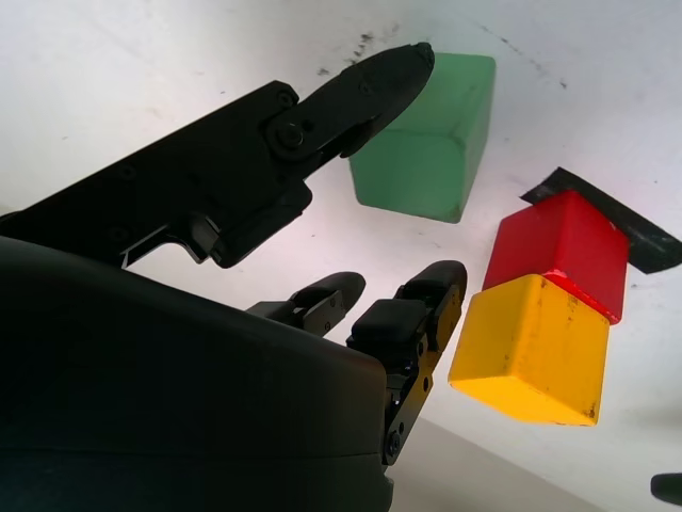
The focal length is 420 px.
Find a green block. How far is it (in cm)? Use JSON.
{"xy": [425, 138], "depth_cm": 14.6}
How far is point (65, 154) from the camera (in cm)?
40.6
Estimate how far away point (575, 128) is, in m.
0.18
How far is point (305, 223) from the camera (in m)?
0.33
